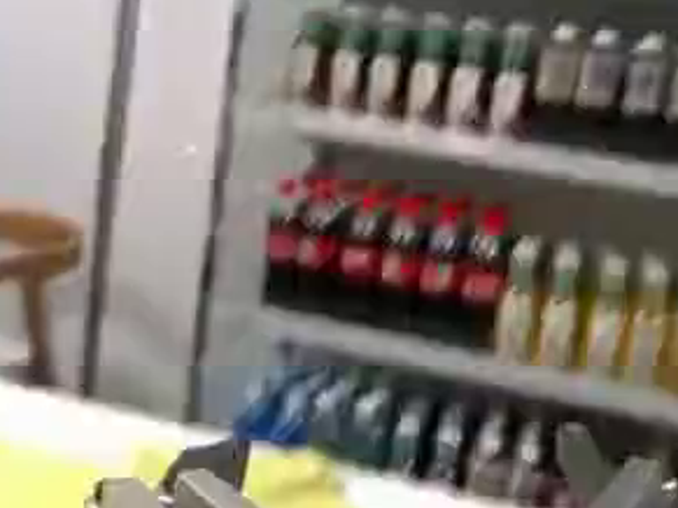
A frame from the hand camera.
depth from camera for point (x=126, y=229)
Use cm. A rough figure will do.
I'd estimate 214 centimetres.

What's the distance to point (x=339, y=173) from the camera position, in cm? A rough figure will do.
Estimated at 169 centimetres.

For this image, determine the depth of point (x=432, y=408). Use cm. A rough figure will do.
146 centimetres from the camera.

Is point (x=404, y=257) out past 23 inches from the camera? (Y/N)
Y

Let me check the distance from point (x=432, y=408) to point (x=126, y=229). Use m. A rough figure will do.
Straight line: 1.07 metres.

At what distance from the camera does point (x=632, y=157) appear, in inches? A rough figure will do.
49 inches from the camera.

